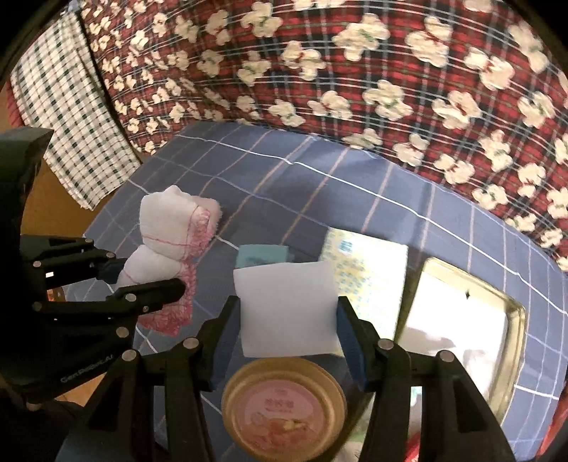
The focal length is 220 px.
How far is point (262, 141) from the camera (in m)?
0.41
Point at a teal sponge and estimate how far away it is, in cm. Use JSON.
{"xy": [262, 254], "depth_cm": 26.7}
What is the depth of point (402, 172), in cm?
33.8
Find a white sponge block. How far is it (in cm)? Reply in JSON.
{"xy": [287, 305], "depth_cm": 11.3}
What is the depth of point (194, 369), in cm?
6.5
